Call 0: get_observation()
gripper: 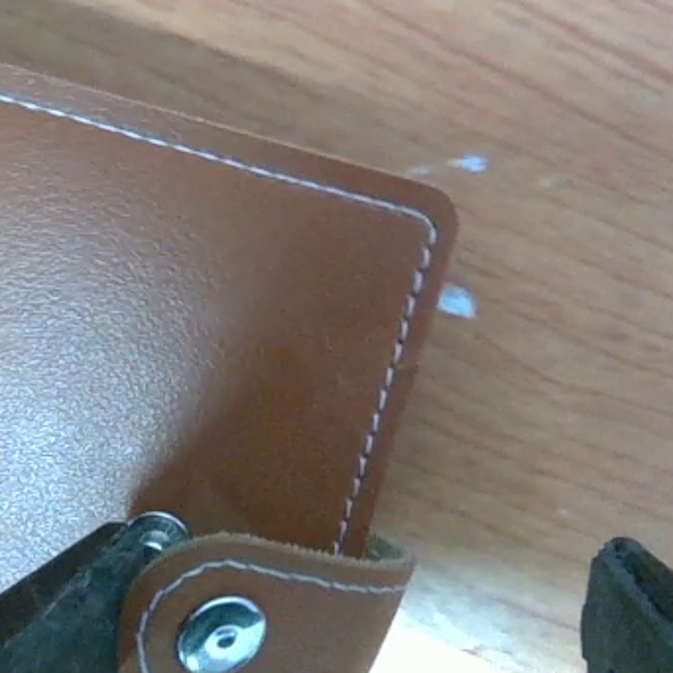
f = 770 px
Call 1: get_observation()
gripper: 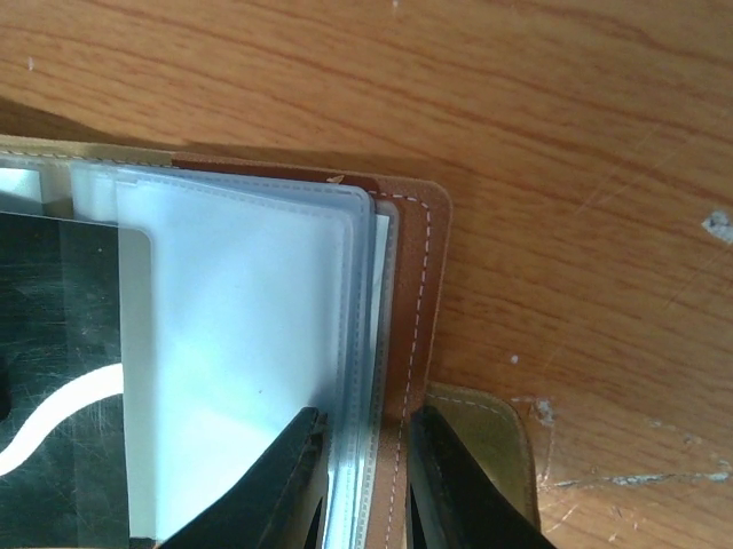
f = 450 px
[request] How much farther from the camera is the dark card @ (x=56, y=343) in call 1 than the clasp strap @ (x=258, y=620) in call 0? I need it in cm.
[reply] 2.3
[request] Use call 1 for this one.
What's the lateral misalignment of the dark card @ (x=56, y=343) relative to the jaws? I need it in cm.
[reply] left by 7.3
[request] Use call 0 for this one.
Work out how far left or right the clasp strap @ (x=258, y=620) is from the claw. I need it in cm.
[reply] left by 1.2
